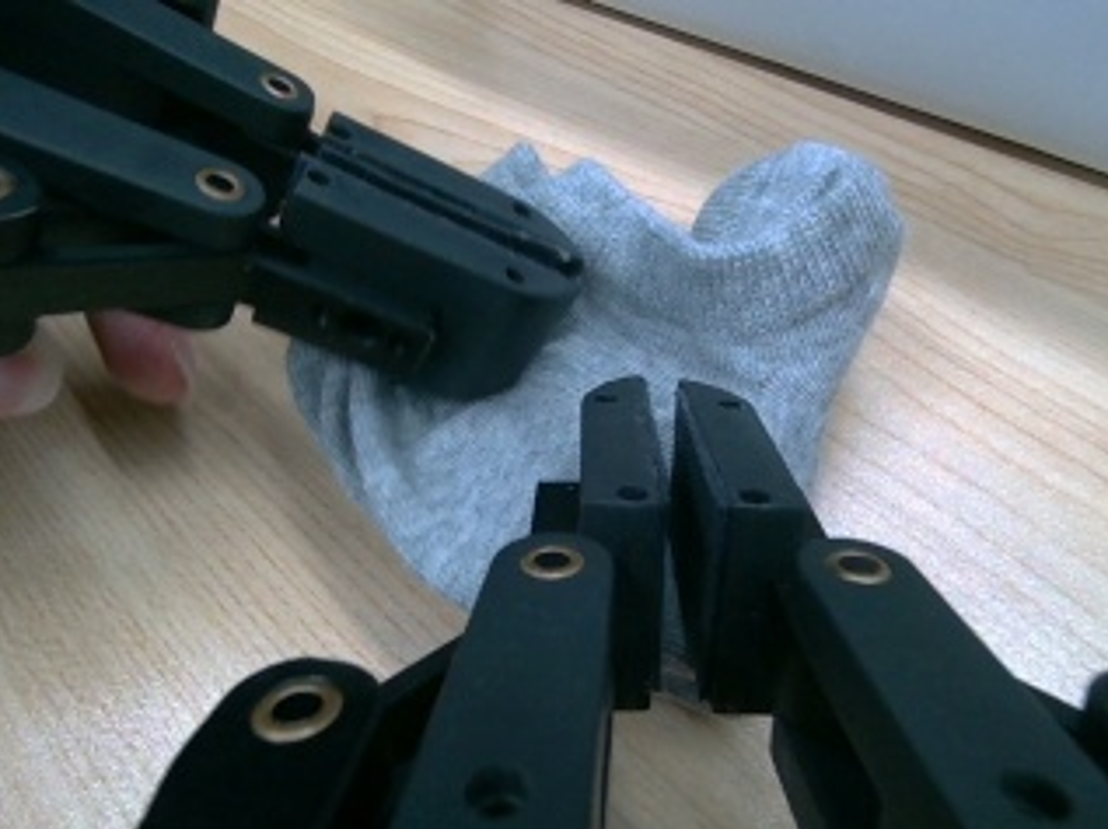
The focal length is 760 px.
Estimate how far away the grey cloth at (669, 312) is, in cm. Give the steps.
Real size ≈ 8.3 cm
Edge pixels: (319, 439), (901, 229)
Size in pixels = √((901 − 319)² + (439 − 229)²) = 619 px
Distance from the camera = focal length × real size ÷ size in pixels = 760 × 8.3 ÷ 619 = 10.2 cm
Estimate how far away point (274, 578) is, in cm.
12.2
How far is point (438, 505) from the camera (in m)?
0.10
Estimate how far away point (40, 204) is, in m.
0.07
